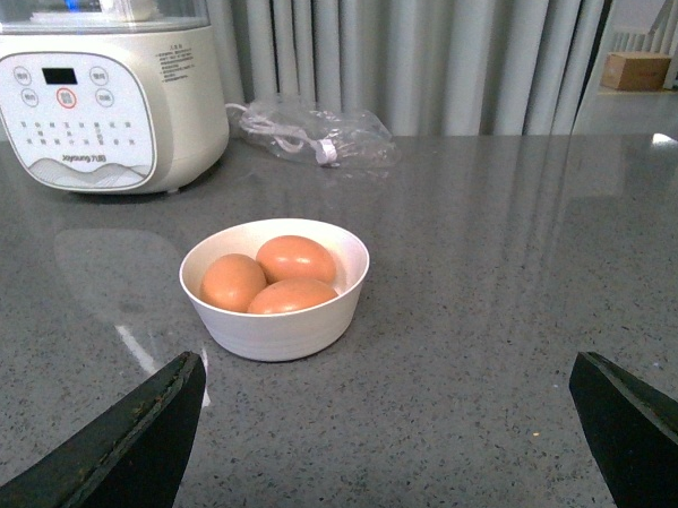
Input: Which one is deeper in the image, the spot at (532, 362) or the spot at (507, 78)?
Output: the spot at (507, 78)
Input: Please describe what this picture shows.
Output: The picture shows a white bowl holding three brown eggs on a dark speckled surface, with a white kitchen appliance and a clear plastic bag containing a cable behind it, and the dark jaws of a gripper in the foreground.
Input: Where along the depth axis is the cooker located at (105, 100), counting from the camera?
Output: 416 millimetres
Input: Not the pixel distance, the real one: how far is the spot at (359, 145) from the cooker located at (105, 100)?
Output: 286 millimetres
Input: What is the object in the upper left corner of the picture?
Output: A white kitchen appliance
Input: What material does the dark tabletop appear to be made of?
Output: The tabletop appears to be made of speckled stone or a similar stone-like material.
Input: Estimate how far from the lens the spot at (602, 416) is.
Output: 88 millimetres
